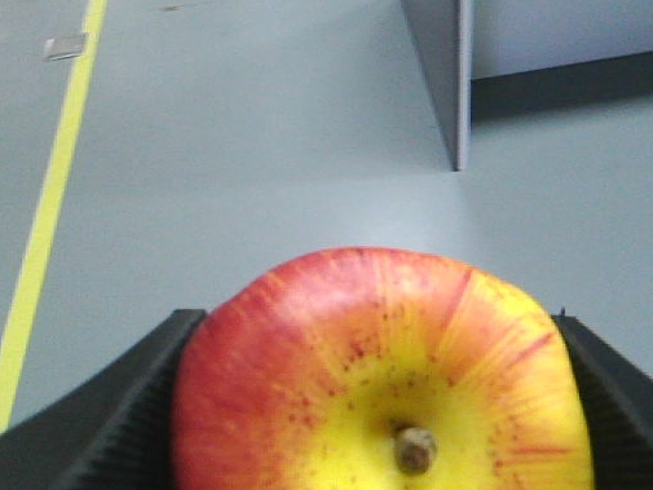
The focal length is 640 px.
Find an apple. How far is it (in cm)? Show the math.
Location: (375, 388)
Endpoints: (175, 389), (576, 389)
Size in the image = 576 - 175 = 401 px
Actual size ≈ 6.2 cm
Depth = focal length × actual size / size in the image = 640 × 6.2 / 401 = 9.9 cm
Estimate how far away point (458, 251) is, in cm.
137.9
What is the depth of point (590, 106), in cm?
163.7
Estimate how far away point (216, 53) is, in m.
1.90
